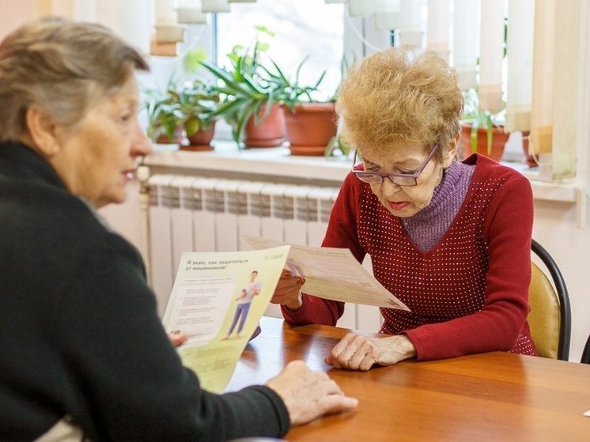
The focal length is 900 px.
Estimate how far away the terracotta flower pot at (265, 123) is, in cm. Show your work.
Edges: (264, 105), (264, 148)
True size ≈ 15.6 cm
Size in the image = 148 - 105 = 43 px
Distance = focal length × true size / size in the image = 900 × 15.6 / 43 = 326.5 cm
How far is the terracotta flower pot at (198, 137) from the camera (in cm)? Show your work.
Edges: (179, 147), (213, 147)
True size ≈ 12.5 cm
Size in the image = 213 - 179 = 34 px
Distance = focal length × true size / size in the image = 900 × 12.5 / 34 = 330.9 cm
